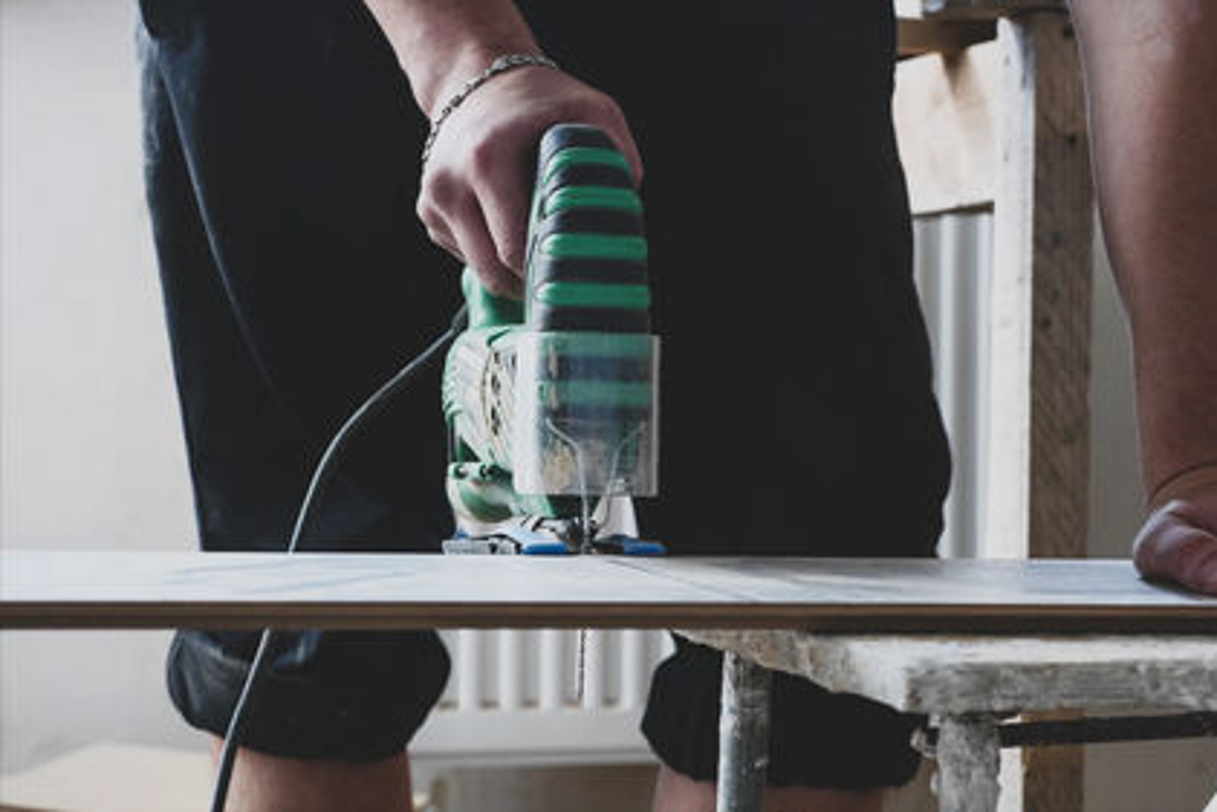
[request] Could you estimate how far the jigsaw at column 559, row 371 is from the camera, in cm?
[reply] 123.2 cm
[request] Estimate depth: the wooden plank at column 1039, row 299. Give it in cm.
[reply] 187.8 cm
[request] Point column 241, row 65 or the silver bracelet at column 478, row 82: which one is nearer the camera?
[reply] the silver bracelet at column 478, row 82
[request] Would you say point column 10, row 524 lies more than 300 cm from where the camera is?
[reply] no
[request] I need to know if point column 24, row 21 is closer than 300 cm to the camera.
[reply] yes
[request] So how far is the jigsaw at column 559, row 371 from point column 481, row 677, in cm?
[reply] 145.9 cm
